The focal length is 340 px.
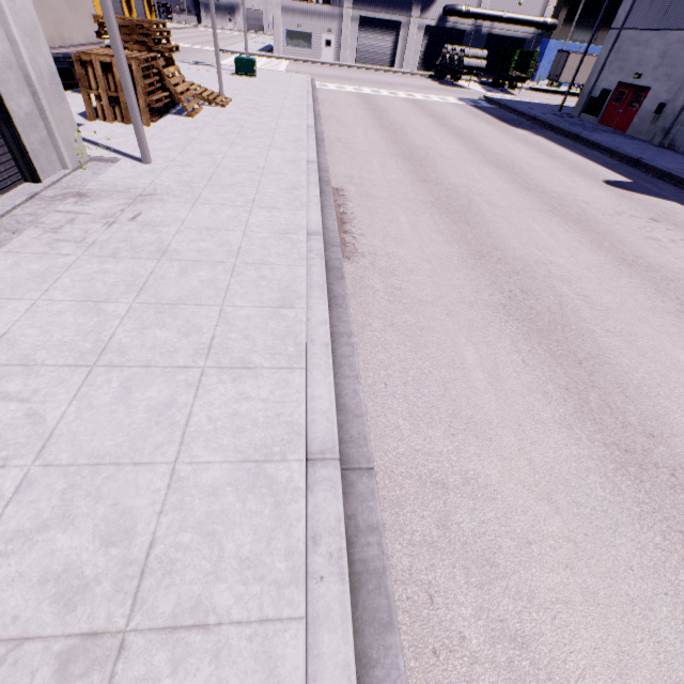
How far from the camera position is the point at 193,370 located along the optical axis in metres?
4.14

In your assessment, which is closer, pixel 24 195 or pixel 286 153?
pixel 24 195

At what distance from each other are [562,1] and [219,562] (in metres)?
74.2

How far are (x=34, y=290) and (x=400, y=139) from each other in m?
15.3

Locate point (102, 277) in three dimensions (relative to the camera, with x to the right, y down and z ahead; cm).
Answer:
(-374, -101, 532)

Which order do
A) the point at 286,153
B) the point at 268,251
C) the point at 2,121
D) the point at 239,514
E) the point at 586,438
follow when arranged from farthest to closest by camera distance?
the point at 286,153 > the point at 2,121 > the point at 268,251 > the point at 586,438 > the point at 239,514

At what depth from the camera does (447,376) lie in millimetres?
4844

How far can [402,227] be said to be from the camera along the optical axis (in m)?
8.47

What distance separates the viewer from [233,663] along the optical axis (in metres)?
2.31

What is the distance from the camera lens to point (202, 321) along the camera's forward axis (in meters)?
4.80

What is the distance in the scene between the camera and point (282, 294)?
17.9 ft

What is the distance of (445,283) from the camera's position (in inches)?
264

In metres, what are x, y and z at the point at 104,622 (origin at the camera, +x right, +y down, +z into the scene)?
(-1.66, 1.96, 2.39)

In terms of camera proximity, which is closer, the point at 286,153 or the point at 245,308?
the point at 245,308

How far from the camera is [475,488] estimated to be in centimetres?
366

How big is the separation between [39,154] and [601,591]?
12.3 metres

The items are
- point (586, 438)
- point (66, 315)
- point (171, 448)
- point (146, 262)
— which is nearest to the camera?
point (171, 448)

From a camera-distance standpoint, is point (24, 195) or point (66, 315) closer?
point (66, 315)

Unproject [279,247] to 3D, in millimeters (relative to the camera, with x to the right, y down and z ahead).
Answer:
(-1201, -1817, 6570)

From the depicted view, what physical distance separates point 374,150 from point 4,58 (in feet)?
35.3

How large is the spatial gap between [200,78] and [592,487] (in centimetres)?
2800

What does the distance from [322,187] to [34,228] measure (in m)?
6.58

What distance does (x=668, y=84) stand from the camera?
19422 mm
